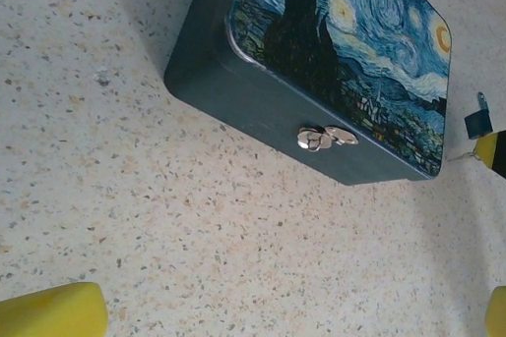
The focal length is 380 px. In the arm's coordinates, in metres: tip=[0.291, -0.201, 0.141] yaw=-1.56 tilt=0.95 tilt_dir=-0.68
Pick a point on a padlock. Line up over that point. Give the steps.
Padlock: at (478, 121)
Going straight down, the gripper lands at: (121, 272)
Gap right in the image ≈ 0.324 m
Gap up in the image ≈ 0.137 m
Image right, in the arm's axes = (cos(yaw), sin(yaw)) = (cos(-1.56), sin(-1.56)) = (0.011, -1.000)
Image up, in the arm's axes = (-sin(yaw), cos(yaw)) = (1.000, 0.011)
Move = gap right × image right + gap up × image up = 0.324 × (0.011, -1.000) + 0.137 × (1.000, 0.011) = (0.141, -0.322) m
New position = tip + move = (0.291, -0.201) + (0.141, -0.322) = (0.432, -0.523) m
Distance to move = √(0.141² + (-0.322)²) = 0.352 m
Lined up already (within 0.02 m)? 0.352 ≥ 0.02, so no
